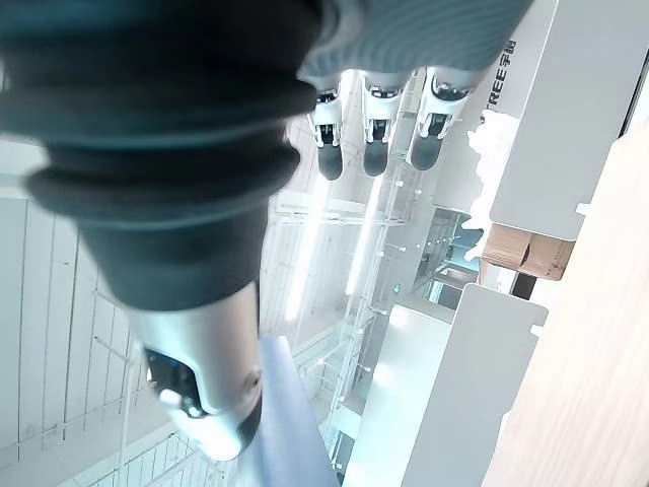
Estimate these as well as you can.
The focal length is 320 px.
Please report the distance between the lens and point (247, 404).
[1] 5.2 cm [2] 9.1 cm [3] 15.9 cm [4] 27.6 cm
[2]
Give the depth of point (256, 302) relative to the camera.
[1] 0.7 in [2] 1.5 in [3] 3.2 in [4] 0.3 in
[3]
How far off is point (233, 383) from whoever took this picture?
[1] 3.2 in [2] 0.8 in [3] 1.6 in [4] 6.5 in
[1]
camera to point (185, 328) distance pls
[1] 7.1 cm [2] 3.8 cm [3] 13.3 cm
[1]
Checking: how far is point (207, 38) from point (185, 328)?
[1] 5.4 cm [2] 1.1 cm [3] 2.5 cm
[1]
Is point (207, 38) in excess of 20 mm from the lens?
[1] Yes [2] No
[1]
